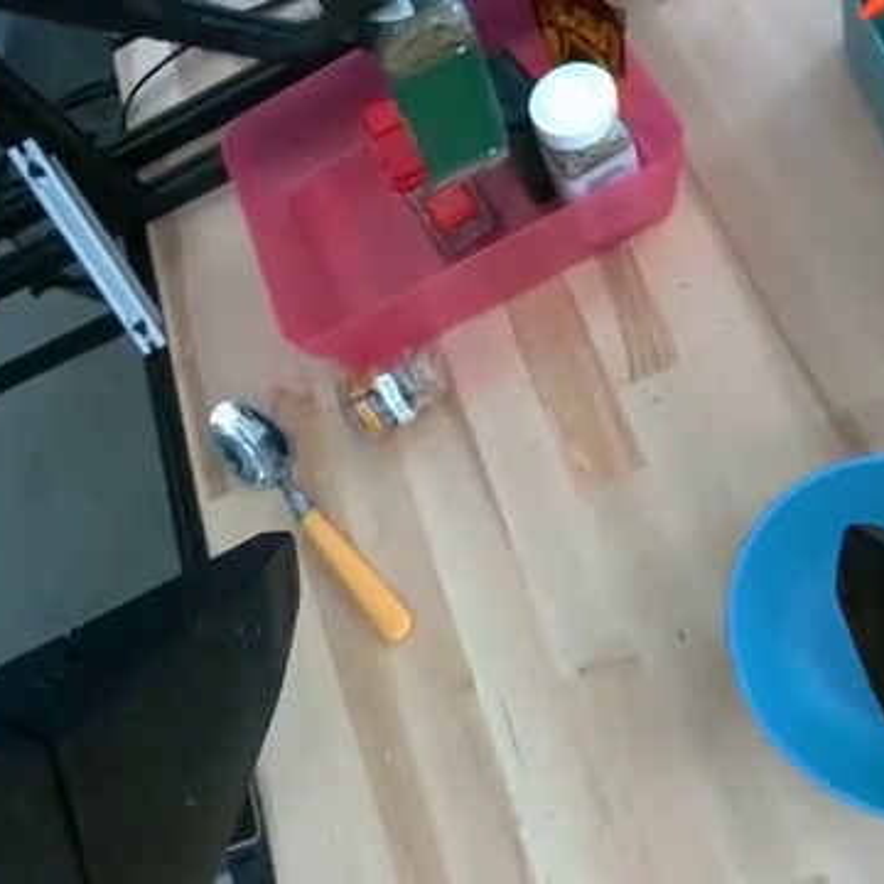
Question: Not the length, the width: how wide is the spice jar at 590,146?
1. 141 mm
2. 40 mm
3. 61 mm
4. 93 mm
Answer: 2. 40 mm

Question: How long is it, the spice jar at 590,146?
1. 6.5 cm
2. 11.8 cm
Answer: 1. 6.5 cm

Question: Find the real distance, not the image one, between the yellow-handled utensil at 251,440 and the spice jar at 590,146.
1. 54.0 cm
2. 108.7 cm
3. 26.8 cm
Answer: 3. 26.8 cm

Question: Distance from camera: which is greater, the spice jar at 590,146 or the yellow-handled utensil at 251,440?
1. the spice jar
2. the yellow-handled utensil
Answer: 2. the yellow-handled utensil

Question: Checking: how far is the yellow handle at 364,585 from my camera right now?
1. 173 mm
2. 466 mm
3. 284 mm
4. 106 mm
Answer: 2. 466 mm

